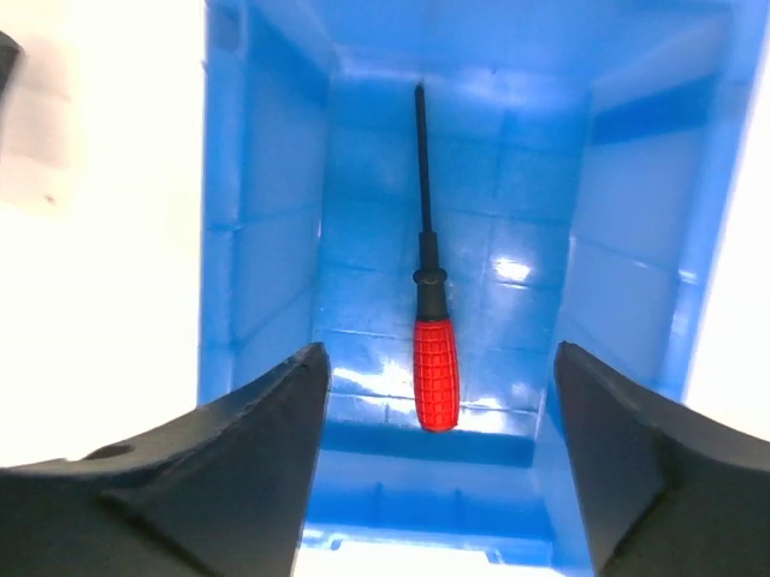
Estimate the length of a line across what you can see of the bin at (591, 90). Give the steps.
Actual size ≈ 15.1 cm
Opposite edges: (202, 276), (706, 286)
Size in the image = sqrt((706 - 202)^2 + (286 - 276)^2) = 504 px
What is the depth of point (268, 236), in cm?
18.4
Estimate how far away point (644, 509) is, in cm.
8.3
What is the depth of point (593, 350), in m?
0.220
